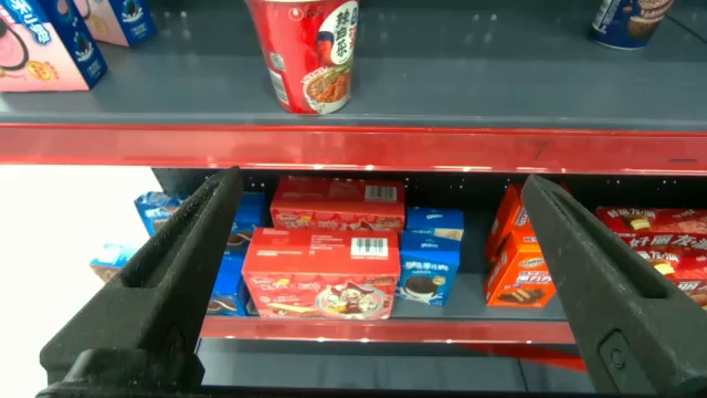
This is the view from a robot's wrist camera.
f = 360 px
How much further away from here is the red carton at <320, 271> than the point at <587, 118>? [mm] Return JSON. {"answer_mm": 185}
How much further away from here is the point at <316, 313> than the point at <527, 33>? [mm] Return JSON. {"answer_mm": 133}
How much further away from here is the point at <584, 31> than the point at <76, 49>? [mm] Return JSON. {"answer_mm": 133}
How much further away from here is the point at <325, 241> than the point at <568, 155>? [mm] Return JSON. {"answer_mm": 220}
